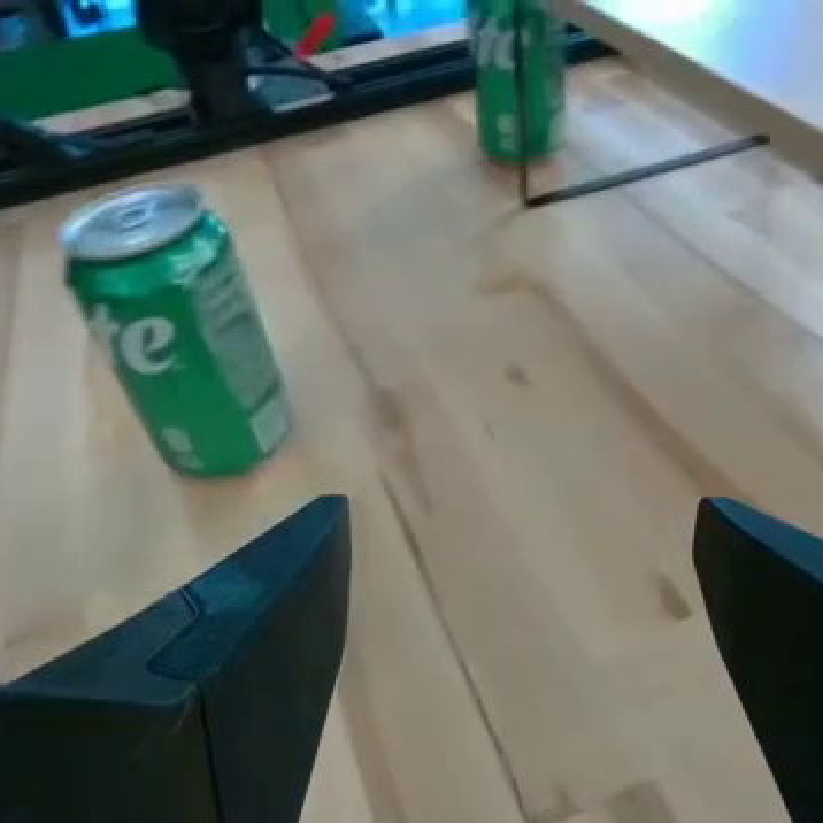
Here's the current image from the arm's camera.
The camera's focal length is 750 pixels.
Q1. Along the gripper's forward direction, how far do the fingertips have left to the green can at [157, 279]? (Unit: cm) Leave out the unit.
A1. 17.5

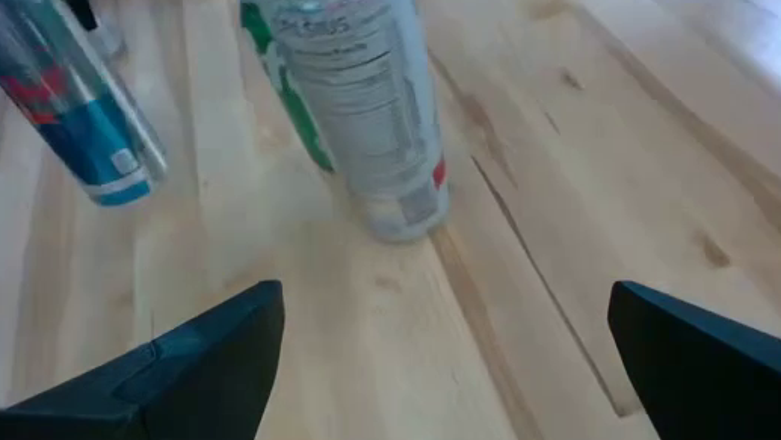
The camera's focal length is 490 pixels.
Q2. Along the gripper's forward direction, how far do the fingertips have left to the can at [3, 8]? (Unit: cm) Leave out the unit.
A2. 14.5

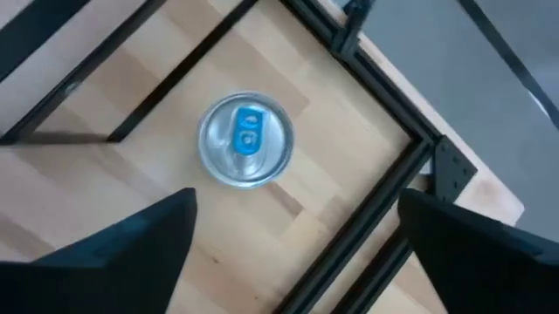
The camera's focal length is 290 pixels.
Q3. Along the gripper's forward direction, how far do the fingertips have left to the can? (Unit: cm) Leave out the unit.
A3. 5.2

